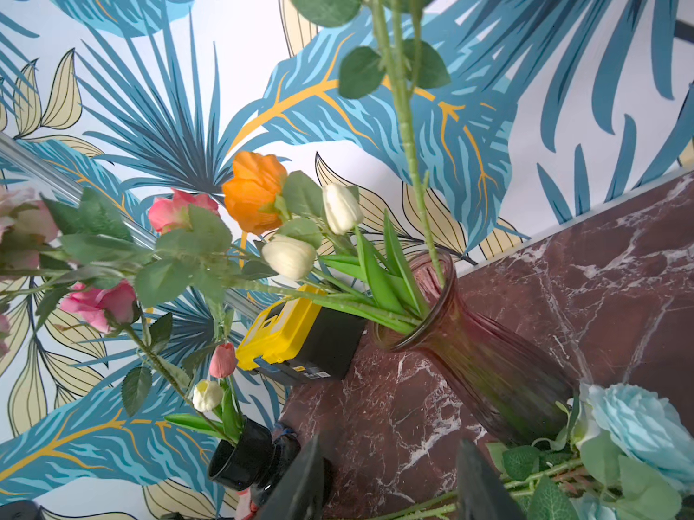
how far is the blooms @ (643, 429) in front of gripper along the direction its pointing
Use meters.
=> 0.081 metres
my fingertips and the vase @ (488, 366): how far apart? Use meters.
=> 0.205 metres
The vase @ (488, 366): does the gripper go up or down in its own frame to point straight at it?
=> down
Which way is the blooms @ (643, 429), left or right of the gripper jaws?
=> right
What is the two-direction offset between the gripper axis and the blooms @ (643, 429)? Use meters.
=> right 0.168 metres, down 0.090 metres
